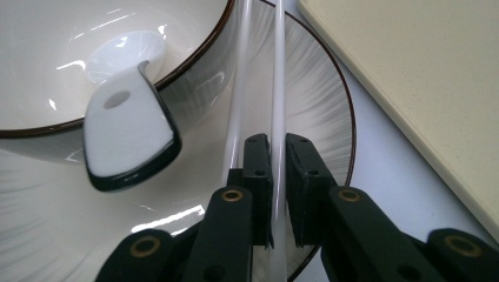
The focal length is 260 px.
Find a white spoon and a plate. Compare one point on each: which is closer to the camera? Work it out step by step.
White spoon: at (131, 132), depth ≈ 4.8 cm
Plate: at (66, 221), depth ≈ 12.1 cm
Compare the depths: 4.8 < 12.1
Closer to the camera: white spoon
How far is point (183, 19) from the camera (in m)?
0.136
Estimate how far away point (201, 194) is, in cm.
12.5
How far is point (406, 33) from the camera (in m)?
0.167
